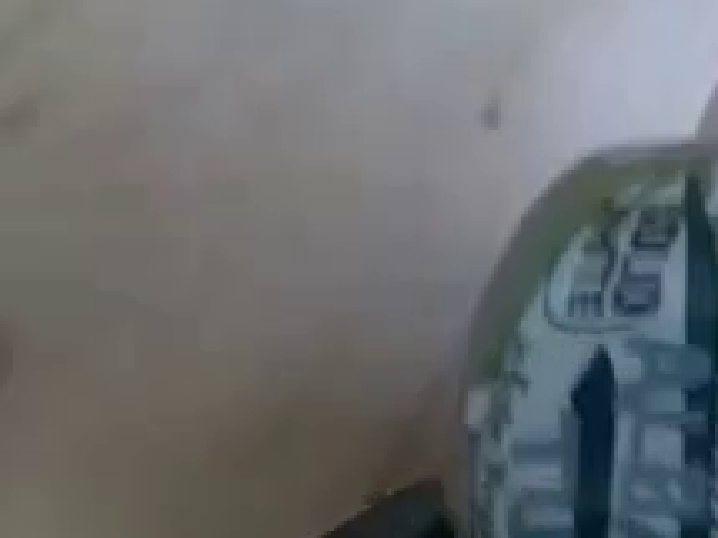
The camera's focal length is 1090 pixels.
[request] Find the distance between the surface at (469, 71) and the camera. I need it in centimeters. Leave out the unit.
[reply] 15.9
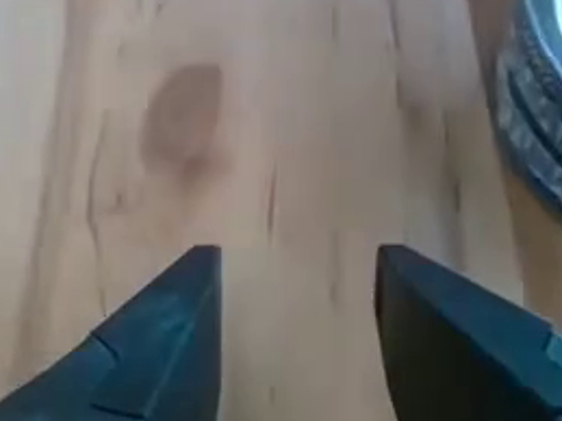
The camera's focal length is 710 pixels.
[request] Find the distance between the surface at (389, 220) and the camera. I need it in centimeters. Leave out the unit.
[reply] 14.0
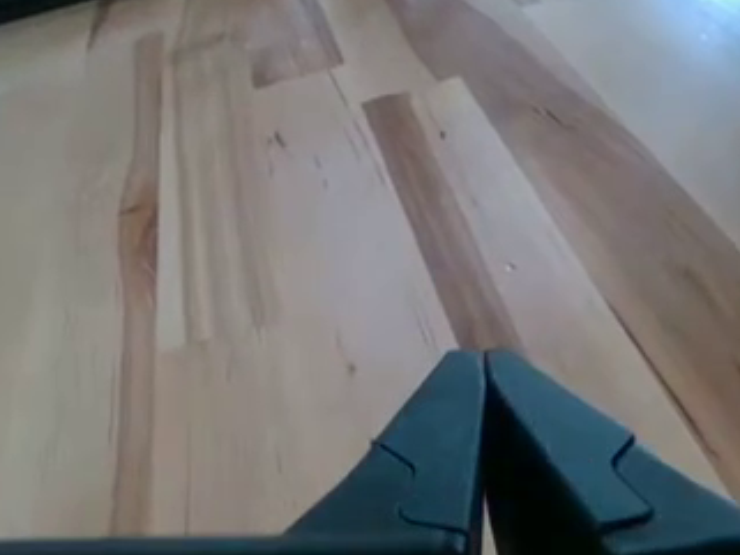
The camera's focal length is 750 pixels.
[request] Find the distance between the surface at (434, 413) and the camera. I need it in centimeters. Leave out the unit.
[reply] 8.2
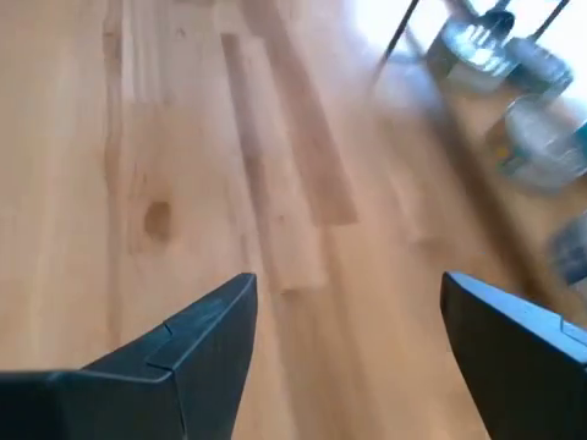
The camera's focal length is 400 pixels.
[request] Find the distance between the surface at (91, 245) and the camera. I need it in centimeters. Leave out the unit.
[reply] 25.0
